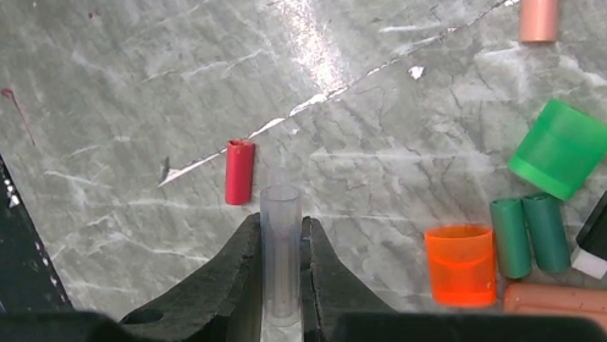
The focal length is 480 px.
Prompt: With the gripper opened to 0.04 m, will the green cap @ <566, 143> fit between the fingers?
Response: Yes

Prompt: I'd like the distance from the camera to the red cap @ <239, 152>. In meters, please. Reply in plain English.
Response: Roughly 0.229 m from the viewpoint.

